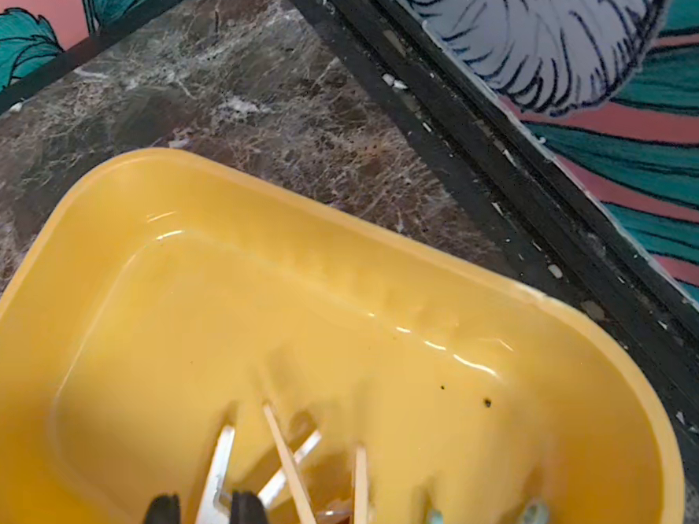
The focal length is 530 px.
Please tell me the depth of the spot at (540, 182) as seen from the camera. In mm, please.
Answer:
about 332mm
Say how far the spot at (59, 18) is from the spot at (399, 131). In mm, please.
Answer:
about 247mm
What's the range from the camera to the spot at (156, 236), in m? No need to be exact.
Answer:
about 0.27m
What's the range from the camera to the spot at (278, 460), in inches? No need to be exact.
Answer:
about 10in
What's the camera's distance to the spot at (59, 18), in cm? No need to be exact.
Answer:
about 33cm
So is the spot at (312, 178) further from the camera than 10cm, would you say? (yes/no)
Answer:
yes
